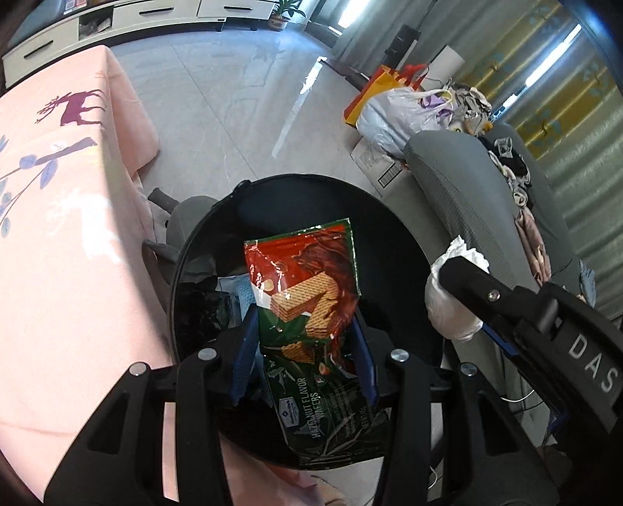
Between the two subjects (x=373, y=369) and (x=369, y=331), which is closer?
(x=373, y=369)

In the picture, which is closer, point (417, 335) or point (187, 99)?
point (417, 335)

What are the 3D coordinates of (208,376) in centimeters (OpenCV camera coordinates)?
(-3.1, 4.2, 6.8)

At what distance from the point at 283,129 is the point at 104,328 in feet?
2.979

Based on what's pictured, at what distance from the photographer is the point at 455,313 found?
0.096 meters

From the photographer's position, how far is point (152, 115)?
0.631 meters

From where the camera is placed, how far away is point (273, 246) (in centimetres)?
11.8

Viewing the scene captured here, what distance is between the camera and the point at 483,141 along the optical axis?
73.6 cm

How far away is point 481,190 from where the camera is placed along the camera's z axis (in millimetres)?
445

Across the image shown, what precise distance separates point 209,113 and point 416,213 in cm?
78.1

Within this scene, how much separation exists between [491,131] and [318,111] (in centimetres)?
85.3

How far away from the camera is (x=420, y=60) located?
1107 mm

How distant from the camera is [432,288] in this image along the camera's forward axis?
4.16 inches

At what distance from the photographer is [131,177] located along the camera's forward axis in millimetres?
485

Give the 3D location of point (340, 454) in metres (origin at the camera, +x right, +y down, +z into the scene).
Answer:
(0.019, 0.103, 0.088)

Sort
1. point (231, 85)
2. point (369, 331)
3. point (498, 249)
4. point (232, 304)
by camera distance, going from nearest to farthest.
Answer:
point (369, 331)
point (232, 304)
point (498, 249)
point (231, 85)

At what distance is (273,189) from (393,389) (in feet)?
0.502

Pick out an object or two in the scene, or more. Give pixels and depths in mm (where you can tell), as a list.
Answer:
- pink deer-print cloth [58, 218]
- open black trash bin [393, 218]: 212 mm
